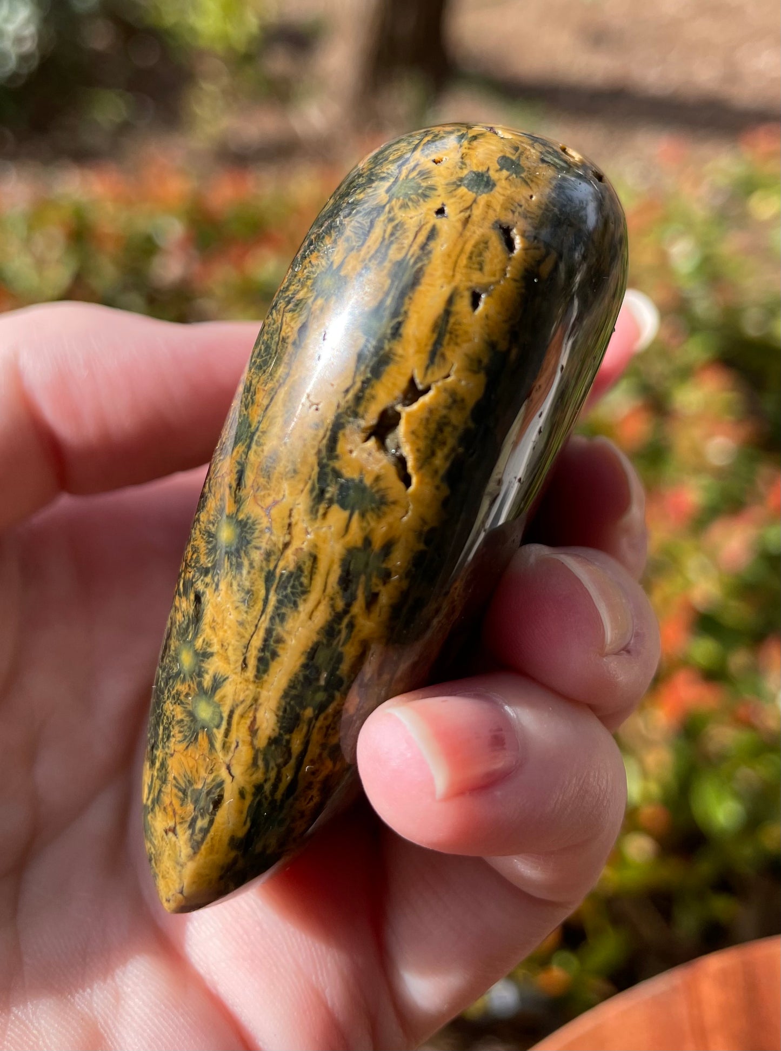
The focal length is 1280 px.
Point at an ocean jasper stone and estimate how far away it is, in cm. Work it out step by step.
Location: (369, 481)
Edge pixels: (169, 907), (532, 140)
Span in pixels = √((532 - 169)² + (907 - 140)²) = 849 px
Actual span ≈ 7.8 cm
Distance = focal length · actual span / span in pixels = 1280 · 7.8 / 849 = 11.8 cm
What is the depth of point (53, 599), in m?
0.165
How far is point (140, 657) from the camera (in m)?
0.166
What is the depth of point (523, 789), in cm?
12.8
